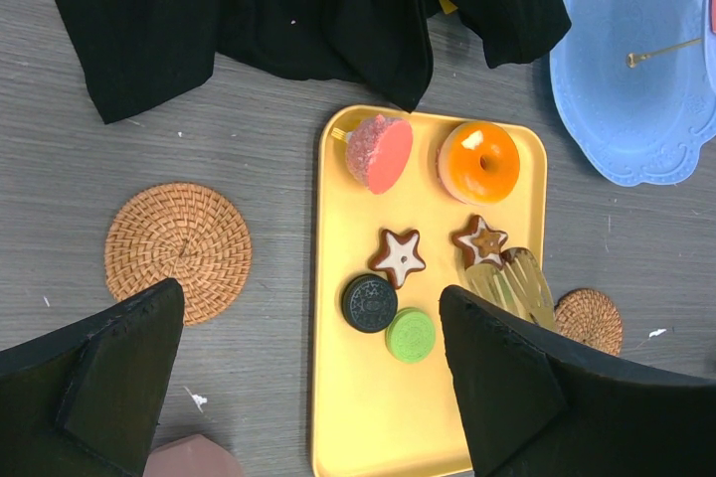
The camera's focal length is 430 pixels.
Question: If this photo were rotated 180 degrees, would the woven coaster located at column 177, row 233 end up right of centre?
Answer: Yes

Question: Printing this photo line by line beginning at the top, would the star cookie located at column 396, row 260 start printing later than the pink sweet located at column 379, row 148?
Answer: Yes

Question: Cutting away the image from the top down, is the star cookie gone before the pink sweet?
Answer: No

